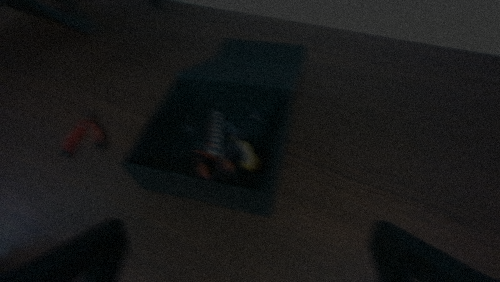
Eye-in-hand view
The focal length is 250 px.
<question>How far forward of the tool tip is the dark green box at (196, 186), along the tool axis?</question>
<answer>20.3cm</answer>
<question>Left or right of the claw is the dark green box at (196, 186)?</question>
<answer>left</answer>
